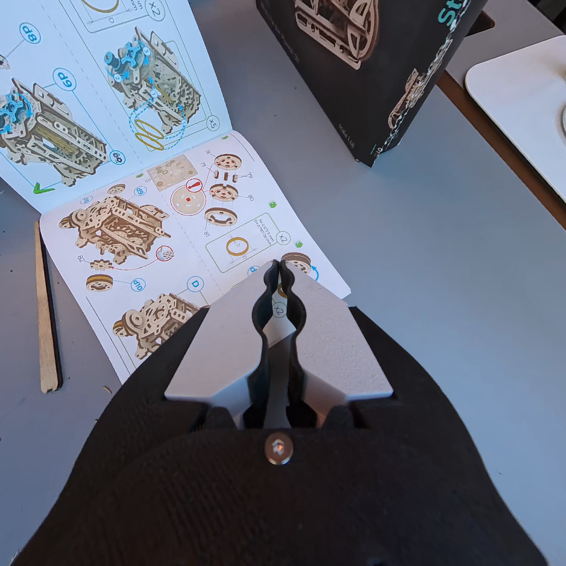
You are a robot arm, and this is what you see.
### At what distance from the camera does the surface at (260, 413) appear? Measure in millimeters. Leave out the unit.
132

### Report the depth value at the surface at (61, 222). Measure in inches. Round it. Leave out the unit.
6

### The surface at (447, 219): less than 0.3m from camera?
yes

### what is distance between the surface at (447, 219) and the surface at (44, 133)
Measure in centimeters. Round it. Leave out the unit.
26

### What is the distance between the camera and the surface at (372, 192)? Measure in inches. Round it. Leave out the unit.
7

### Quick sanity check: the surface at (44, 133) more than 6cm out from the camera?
yes

